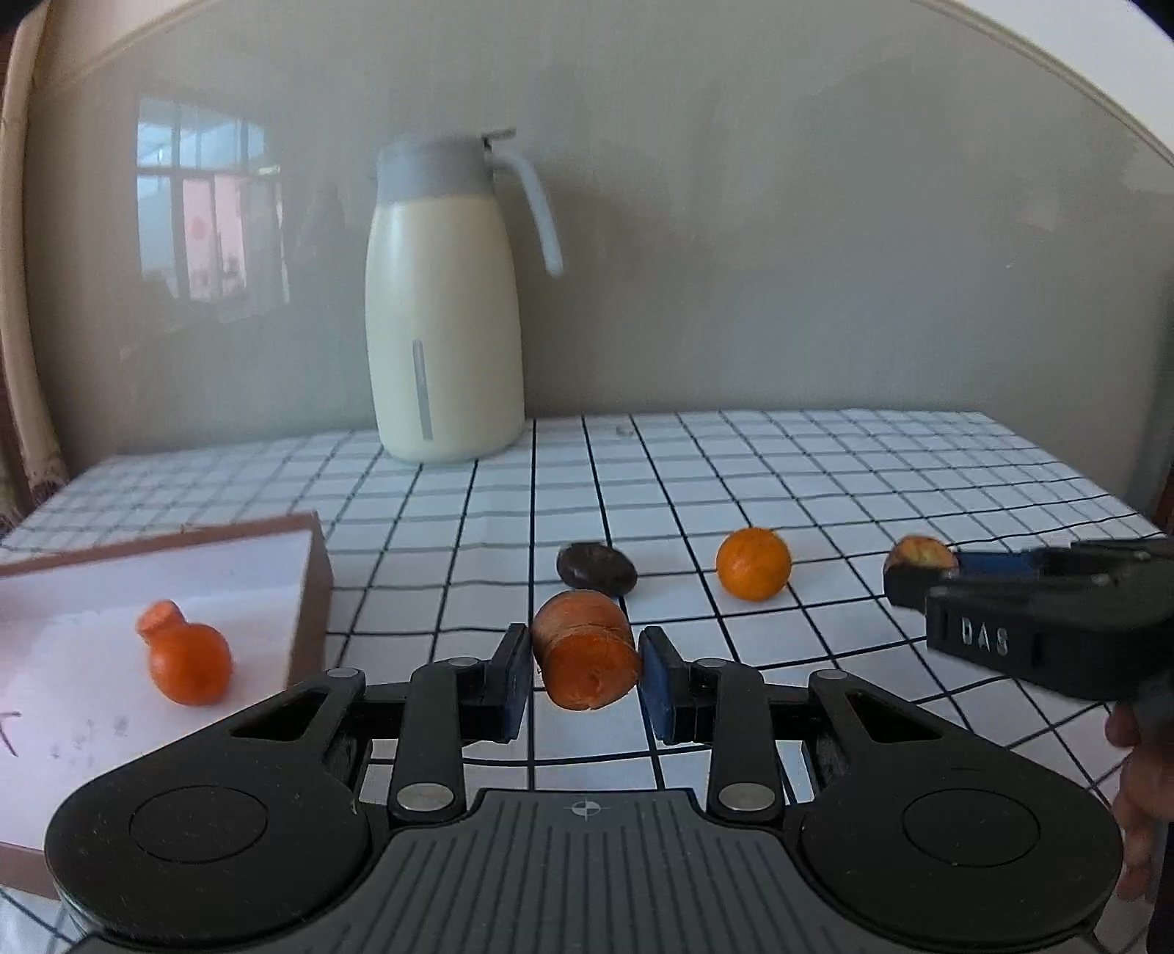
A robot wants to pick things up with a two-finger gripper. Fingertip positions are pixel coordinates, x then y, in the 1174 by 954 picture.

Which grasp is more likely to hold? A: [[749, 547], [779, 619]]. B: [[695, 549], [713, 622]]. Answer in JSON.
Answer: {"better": "A", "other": "slips"}

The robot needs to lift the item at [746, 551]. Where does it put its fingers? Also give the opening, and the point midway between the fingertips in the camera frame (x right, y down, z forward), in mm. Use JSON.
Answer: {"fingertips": [[699, 573], [803, 583]], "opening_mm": 57, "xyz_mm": [88, 38, 281]}

